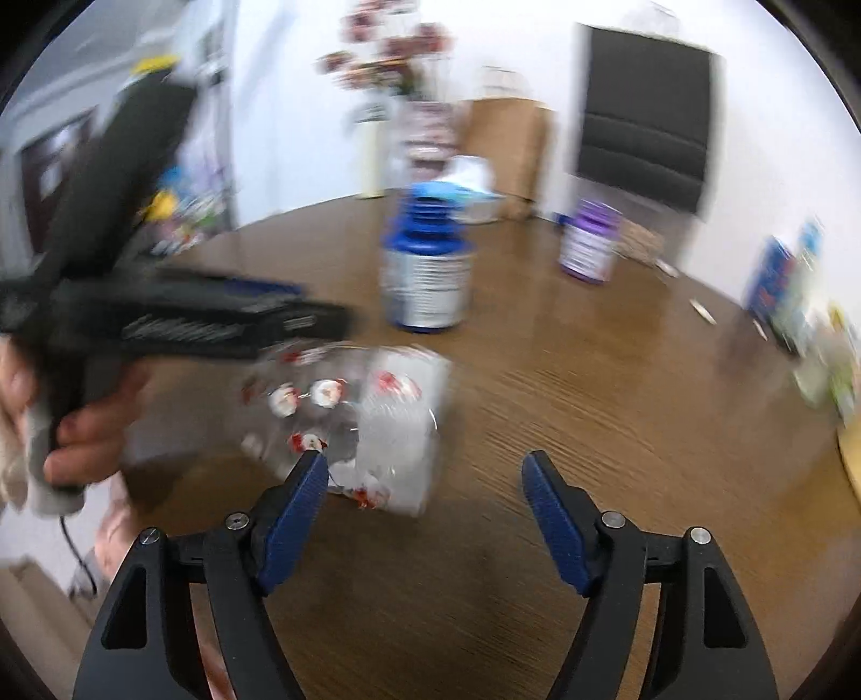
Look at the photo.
The physical width of the blue bottle near (429, 258) comes out to 0.065 metres.
In terms of distance to the camera, between the blue bottle near (429, 258) and the purple jar near (587, 253) the larger belongs to the purple jar.
